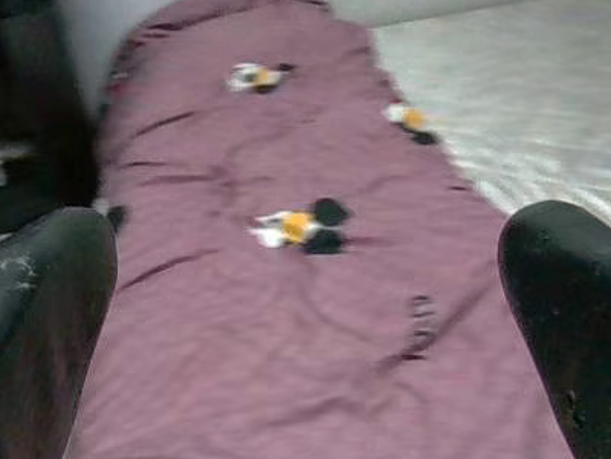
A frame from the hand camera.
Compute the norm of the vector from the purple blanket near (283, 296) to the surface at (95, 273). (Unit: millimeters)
Looks like 570 mm.
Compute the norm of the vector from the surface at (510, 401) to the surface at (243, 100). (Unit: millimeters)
Looks like 698 mm.
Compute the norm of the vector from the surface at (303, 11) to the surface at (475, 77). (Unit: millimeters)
Looks like 372 mm.
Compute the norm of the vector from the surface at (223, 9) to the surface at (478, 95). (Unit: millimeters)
Looks like 547 mm.
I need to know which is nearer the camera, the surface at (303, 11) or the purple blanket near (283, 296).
It's the purple blanket near (283, 296).
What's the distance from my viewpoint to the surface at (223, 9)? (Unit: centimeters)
124.8 cm.
